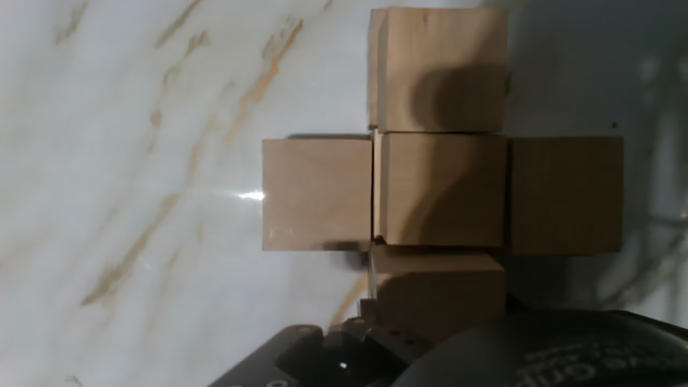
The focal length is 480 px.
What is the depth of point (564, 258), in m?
0.317
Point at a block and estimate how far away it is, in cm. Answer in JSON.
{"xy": [316, 170], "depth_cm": 25.0}
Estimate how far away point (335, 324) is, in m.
0.319
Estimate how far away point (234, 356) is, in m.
0.321
